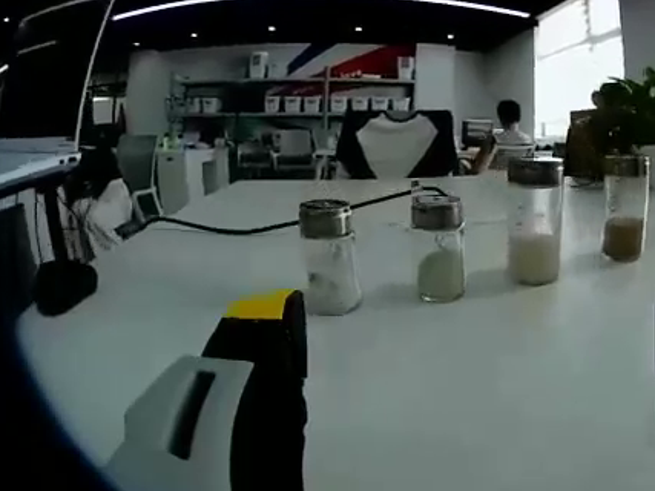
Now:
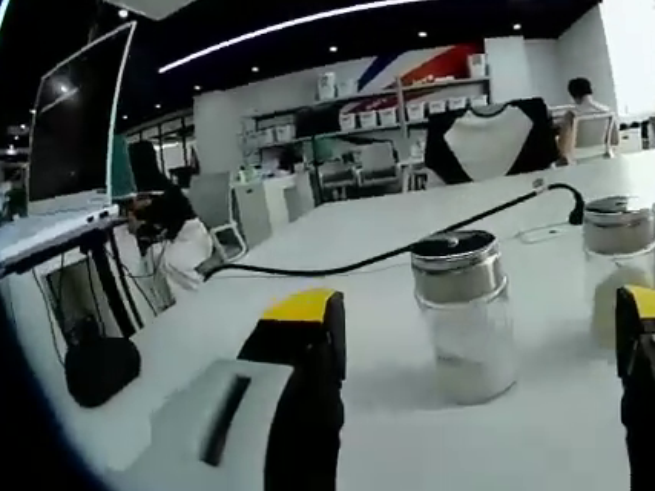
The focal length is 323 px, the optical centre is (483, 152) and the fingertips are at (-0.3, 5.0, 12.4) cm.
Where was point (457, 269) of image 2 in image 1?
[324, 217]
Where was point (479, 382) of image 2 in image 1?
[335, 298]
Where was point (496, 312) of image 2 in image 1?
[347, 251]
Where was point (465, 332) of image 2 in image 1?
[327, 262]
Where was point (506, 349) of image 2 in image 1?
[352, 277]
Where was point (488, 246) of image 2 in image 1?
[344, 207]
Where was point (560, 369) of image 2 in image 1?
[392, 303]
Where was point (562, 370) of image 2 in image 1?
[392, 304]
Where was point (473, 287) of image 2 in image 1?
[332, 230]
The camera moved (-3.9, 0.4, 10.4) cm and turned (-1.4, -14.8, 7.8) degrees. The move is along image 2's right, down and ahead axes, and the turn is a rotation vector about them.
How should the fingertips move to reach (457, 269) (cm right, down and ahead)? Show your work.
Match in image 1: (324, 217)
Lens distortion: too large to triangulate
Depth ≈ 13.1 cm
Right of the camera ≈ -1.1 cm
Down from the camera ≈ 5.0 cm
From the fingertips = (right, down, depth) − fingertips = (-1.1, 5.0, 13.1) − (-0.3, 5.0, 12.4) = (-0.8, 0.0, 0.7) cm
If I closed now, would that point be between the fingertips? maybe
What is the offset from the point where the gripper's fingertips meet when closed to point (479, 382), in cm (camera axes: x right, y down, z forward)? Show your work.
Match in image 1: (335, 298)
Lens distortion: too large to triangulate
Depth ≈ 13.2 cm
Right of the camera ≈ -0.2 cm
Down from the camera ≈ 11.6 cm
From the fingertips = (right, down, depth) − fingertips = (-0.2, 11.6, 13.2) − (-0.3, 5.0, 12.4) = (0.1, 6.6, 0.8) cm
If I closed now, would that point be between the fingertips? no
